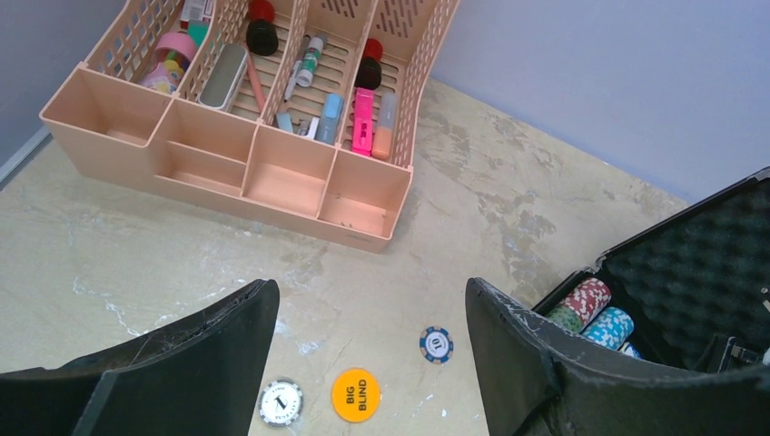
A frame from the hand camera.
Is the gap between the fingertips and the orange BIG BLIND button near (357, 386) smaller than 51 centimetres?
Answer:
Yes
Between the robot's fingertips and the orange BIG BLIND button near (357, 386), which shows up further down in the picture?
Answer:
The orange BIG BLIND button near (357, 386)
